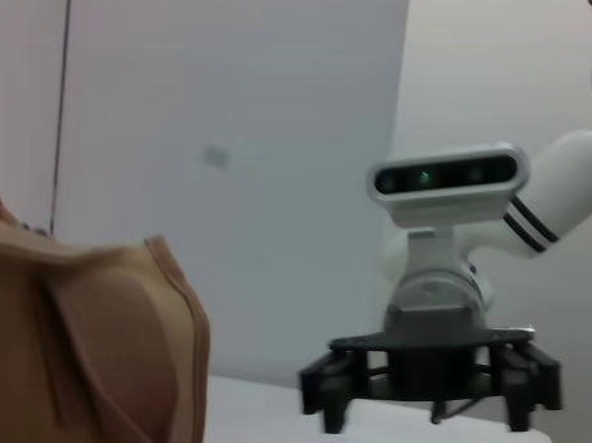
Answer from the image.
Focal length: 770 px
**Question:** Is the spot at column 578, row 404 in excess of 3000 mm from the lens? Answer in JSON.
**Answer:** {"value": false}

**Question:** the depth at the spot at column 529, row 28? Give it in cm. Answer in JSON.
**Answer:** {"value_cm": 166}

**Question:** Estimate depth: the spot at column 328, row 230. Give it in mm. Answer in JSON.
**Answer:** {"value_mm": 737}

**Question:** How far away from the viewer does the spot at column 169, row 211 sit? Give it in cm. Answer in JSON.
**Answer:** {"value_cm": 78}

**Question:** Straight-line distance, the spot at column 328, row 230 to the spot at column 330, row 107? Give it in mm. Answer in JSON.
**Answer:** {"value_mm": 116}

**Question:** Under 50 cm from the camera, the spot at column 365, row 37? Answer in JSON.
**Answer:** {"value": false}

